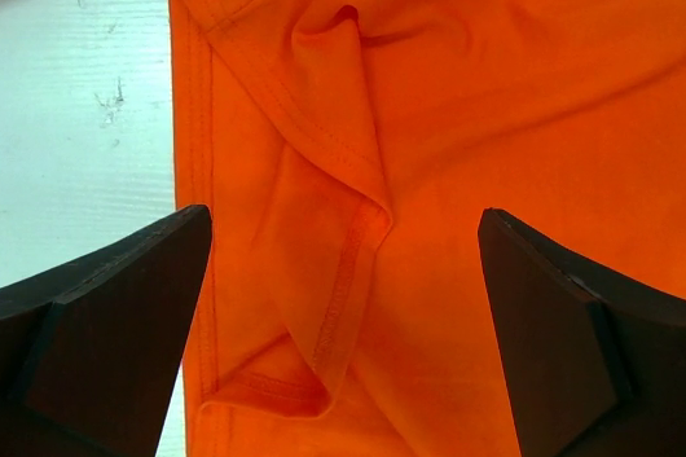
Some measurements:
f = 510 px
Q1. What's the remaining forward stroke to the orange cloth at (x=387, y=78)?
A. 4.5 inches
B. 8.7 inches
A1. A. 4.5 inches

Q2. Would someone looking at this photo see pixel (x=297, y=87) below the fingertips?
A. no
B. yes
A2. A. no

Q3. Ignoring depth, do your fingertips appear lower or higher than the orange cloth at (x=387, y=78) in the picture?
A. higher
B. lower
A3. B. lower

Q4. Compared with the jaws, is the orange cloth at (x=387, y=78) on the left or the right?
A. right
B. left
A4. A. right

